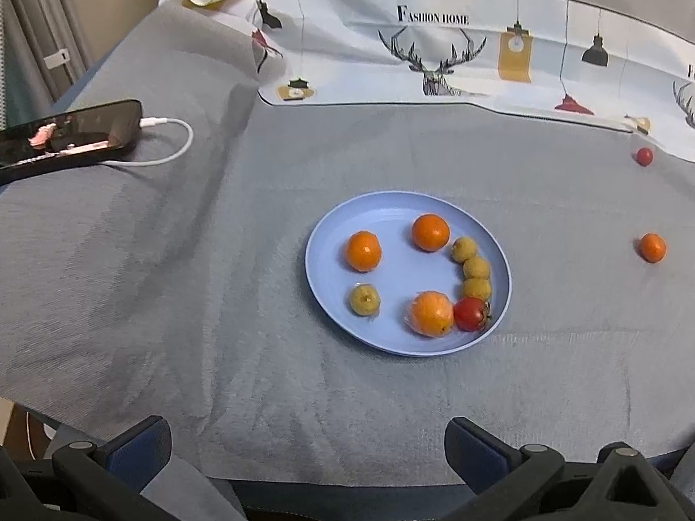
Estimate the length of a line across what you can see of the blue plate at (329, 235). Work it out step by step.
Physical size ≈ 19.7 cm
Opposite edges: (306, 244), (510, 304)
Size in pixels = sqrt((510 - 306)^2 + (304 - 244)^2) = 213 px
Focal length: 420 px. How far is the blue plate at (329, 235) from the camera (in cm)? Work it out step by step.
Distance from the camera = focal length * physical size / size in pixels = 420 * 19.7 / 213 = 38.8 cm
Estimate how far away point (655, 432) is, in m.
0.290
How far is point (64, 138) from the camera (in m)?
0.279
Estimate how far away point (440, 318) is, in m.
0.337
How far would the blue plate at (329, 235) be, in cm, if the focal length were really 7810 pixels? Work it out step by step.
Distance from the camera = focal length * physical size / size in pixels = 7810 * 19.7 / 213 = 722.3 cm
